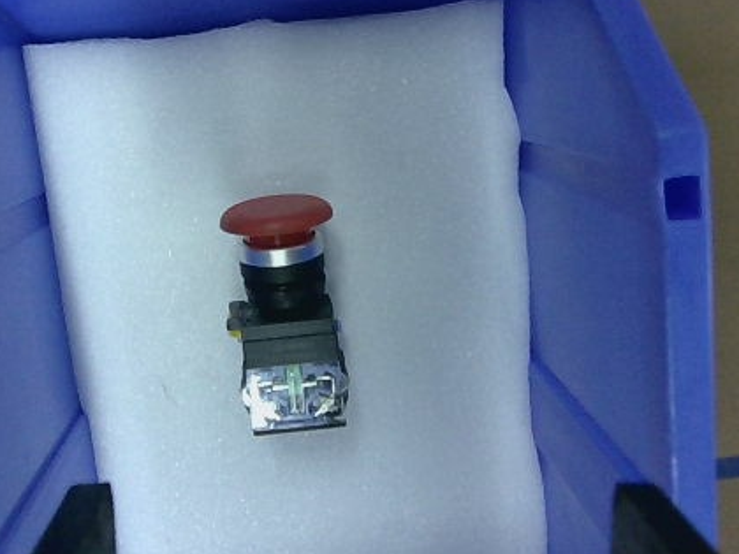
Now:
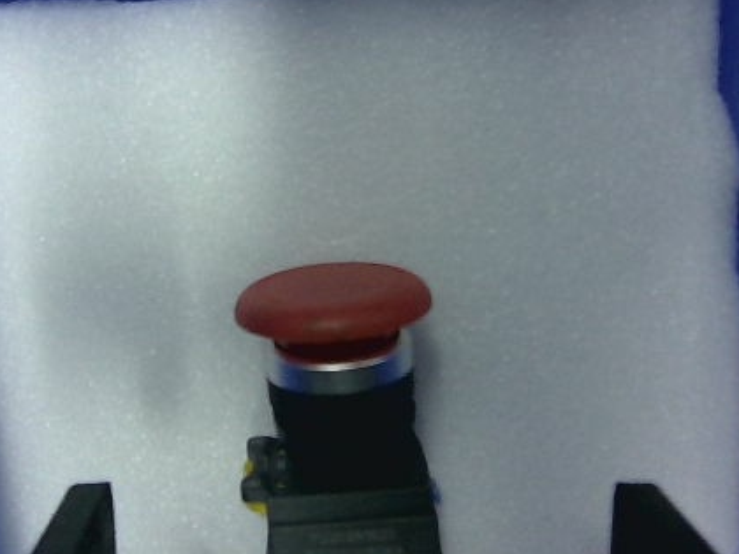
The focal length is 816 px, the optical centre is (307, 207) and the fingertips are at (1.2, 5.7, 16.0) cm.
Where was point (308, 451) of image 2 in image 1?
[264, 300]
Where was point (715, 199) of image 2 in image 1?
[504, 152]
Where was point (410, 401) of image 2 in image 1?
[322, 272]
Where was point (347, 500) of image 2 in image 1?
[286, 327]
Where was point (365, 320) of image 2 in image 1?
[292, 223]
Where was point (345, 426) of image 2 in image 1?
[284, 285]
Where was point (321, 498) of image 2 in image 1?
[272, 326]
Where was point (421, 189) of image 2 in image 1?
[330, 149]
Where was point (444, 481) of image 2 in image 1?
[348, 324]
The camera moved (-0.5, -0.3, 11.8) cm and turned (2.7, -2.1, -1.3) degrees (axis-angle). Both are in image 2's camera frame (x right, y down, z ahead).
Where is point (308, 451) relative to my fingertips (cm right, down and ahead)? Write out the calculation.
Same point in image 1: (264, 300)
Lens distortion: small
Corrected for the turn = (264, 300) rotated by (-2.7, 2.1, 1.3) degrees = (291, 338)
Shift in y = 338 - 451 = -113 px
Pixels from centre = 338 - 207 = 131 px
Depth = (focal length * move down - pixels from centre * move ahead) / shift = (816 * (-0.3) - 131 * 11.8) / (-113) = (-244.8 - 1545.8) / (-113) = -1790.6 / (-113) = 15.8 cm
Right of the camera = (x - centre x) * depth / focal length = (308 - 307) * 15.8 / 816 = 0.0 cm
Down from the camera = (y - centre y) * depth / focal length = (451 - 207) * 15.8 / 816 = 4.7 cm
From the fingertips = (right, down, depth) - fingertips = (0.0, 4.7, 15.8) - (1.2, 5.7, 16.0) = (-1.2, -1.0, -0.2) cm
Is that point where the fingertips would close? maybe
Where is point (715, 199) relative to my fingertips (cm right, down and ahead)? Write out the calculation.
Same point in image 1: (504, 152)
Lens distortion: small
Corrected for the turn = (504, 152) rotated by (-2.7, 2.1, 1.3) degrees = (536, 195)
Shift in x = 536 - 715 = -179 px
Pixels from centre = 536 - 307 = 229 px
Depth = (focal length * move right - pixels from centre * move ahead) / shift = (816 * (-0.5) - 229 * 11.8) / (-179) = (-408 - 2702.2) / (-179) = -3110.2 / (-179) = 17.4 cm
Right of the camera = (x - centre x) * depth / focal length = (715 - 307) * 17.4 / 816 = 8.7 cm
Down from the camera = (y - centre y) * depth / focal length = (199 - 207) * 17.4 / 816 = -0.2 cm
From the fingertips = (right, down, depth) - fingertips = (8.7, -0.2, 17.4) - (1.2, 5.7, 16.0) = (7.5, -5.9, 1.4) cm
Is that point where the fingertips would close? no
